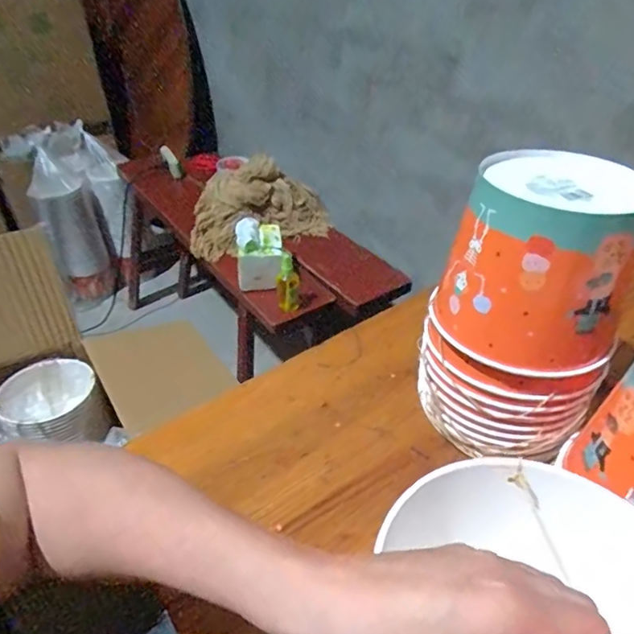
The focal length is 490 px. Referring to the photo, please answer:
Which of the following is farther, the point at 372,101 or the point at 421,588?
the point at 372,101

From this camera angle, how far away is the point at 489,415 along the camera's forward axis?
437mm

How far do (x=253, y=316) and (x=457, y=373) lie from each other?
673 millimetres

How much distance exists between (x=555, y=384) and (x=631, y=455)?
86 mm

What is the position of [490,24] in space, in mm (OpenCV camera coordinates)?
(345, -580, 974)

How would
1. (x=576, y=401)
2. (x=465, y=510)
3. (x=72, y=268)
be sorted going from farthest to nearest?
(x=72, y=268) > (x=576, y=401) > (x=465, y=510)

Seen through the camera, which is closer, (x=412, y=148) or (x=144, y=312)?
(x=412, y=148)

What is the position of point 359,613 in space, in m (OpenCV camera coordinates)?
(0.017, 0.115, 0.188)

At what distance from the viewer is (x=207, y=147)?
175.3cm

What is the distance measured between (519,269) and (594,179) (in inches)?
4.27

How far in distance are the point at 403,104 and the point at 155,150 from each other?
2.801ft

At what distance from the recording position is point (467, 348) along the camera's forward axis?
41.7 centimetres

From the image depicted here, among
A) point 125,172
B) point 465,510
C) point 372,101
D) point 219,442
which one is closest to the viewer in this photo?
point 465,510

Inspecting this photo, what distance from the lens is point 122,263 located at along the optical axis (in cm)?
174.7

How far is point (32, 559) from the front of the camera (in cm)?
25.4

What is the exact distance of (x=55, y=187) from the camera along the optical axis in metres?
1.56

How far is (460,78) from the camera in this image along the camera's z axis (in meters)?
1.08

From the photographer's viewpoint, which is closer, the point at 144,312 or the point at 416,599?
the point at 416,599

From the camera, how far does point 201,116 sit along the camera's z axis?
160.4cm

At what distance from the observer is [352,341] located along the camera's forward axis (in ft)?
2.00

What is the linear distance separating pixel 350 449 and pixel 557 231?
0.876ft

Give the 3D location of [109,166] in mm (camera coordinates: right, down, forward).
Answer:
(-720, -522, 1728)

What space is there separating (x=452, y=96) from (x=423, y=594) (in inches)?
44.87
